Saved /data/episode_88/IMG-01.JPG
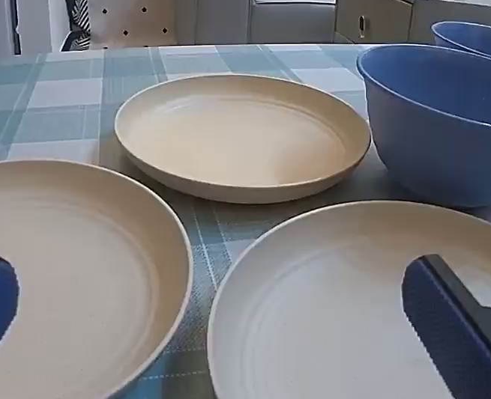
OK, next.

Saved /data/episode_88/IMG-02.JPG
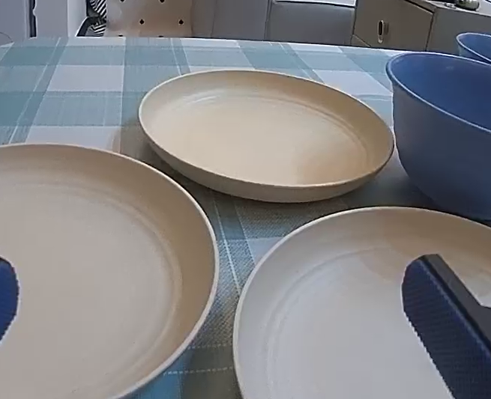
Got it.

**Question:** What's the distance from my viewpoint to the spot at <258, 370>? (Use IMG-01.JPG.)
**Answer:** 18.8 centimeters

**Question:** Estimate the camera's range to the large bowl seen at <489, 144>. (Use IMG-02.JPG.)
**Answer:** 23.5 centimeters

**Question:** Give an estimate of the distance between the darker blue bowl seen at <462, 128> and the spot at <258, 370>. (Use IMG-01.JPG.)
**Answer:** 16.5 centimeters

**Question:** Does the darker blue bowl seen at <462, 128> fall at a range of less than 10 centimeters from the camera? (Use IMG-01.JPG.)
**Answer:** no

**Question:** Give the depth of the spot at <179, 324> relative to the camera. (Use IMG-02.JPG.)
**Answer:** 20.5 centimeters

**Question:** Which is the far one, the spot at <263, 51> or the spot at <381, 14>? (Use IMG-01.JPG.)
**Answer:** the spot at <381, 14>

